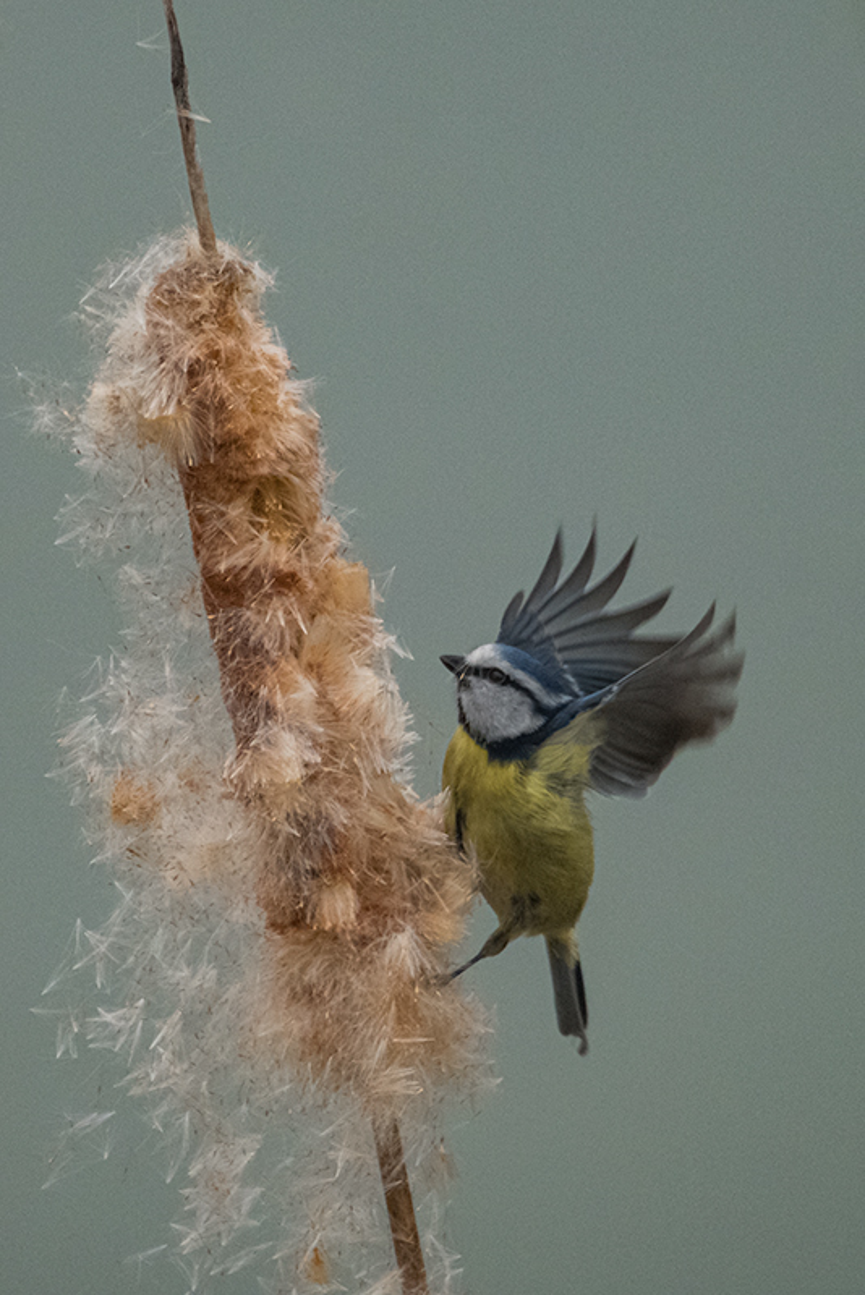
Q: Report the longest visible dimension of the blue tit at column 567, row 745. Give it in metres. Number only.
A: 0.120
